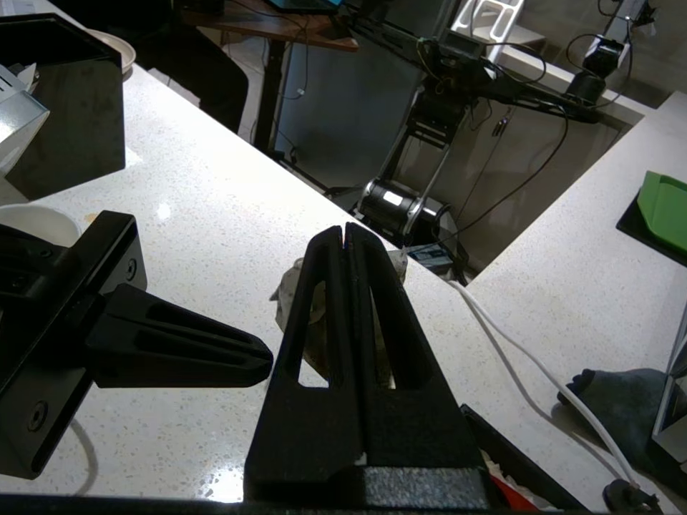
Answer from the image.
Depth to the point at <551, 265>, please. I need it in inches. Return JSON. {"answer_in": 26.9}
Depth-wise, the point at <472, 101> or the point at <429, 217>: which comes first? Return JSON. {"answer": "point at <472, 101>"}
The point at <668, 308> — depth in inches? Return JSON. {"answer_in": 26.6}
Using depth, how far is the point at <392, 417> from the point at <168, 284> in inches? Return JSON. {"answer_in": 17.3}
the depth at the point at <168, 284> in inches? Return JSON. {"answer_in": 18.6}
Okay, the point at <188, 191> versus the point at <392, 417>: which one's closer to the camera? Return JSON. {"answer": "point at <392, 417>"}
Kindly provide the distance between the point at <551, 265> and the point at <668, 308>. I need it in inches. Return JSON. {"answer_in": 6.5}
